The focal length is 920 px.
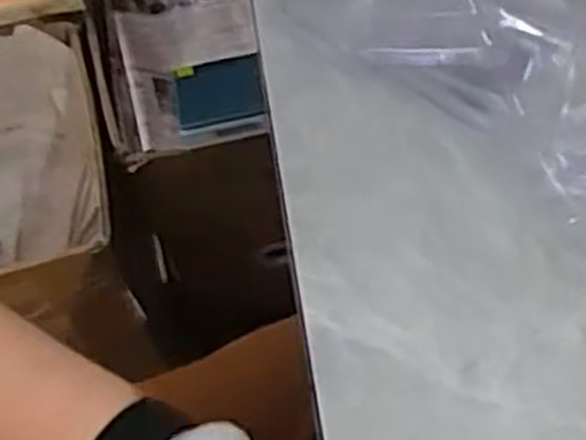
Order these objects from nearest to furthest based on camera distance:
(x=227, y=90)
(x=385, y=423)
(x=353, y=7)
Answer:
(x=385, y=423)
(x=353, y=7)
(x=227, y=90)

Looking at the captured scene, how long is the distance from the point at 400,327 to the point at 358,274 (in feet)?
0.104

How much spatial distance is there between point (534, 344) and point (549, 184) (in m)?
0.078

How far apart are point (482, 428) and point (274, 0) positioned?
0.260 meters

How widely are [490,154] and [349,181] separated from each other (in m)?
0.066

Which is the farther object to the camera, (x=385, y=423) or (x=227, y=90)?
(x=227, y=90)

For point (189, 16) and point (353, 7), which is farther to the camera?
point (189, 16)

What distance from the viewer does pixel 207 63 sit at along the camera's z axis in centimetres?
94.3

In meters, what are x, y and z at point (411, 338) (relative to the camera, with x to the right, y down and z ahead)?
(0.049, 0.049, 0.377)

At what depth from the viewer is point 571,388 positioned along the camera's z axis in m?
0.361

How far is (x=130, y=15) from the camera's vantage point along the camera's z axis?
3.320 feet

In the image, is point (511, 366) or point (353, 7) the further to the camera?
point (353, 7)

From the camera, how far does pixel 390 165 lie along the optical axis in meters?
0.423

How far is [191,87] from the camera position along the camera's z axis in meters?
0.934

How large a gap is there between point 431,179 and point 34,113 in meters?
0.754

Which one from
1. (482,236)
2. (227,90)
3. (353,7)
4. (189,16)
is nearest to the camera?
(482,236)

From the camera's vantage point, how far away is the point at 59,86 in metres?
1.035

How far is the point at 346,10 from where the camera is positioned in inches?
18.72

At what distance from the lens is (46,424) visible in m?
0.346

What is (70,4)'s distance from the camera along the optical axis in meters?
0.961

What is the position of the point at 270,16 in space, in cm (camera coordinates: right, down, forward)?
(-1.1, -10.7, 49.3)

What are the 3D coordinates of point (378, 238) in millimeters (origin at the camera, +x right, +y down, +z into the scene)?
(38, 8, 405)

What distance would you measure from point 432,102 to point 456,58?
23 millimetres
